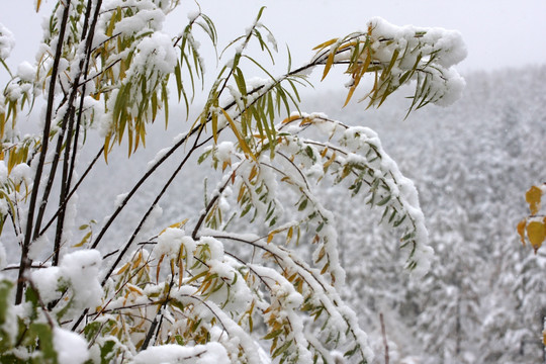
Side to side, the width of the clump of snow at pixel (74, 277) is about 4 inches.
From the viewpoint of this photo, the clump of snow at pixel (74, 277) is 40 inches away.
